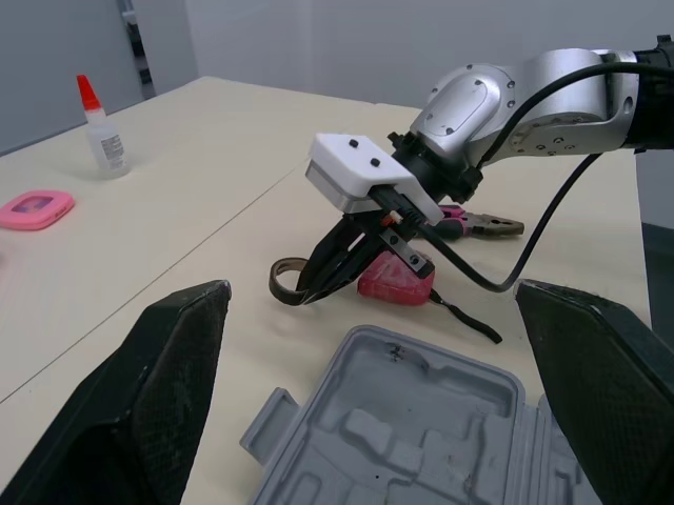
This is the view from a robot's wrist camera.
The point at (x=650, y=132) is how far from the pliers located at (x=479, y=223) in cm? Leave out the unit. -> 17.3
Using depth, how far is the red tape measure located at (x=395, y=282) from the point at (x=147, y=380) in cm? Leave out the unit. -> 28.6
Which one is deeper in the image, the red tape measure located at (x=395, y=282) or the pliers located at (x=479, y=223)? -> pliers
The point at (x=147, y=380) or the point at (x=201, y=235), farther from camera? -> point at (x=201, y=235)
How far is the point at (x=201, y=235) to the point at (x=440, y=289) in cm? Leave out the unit. -> 24.6
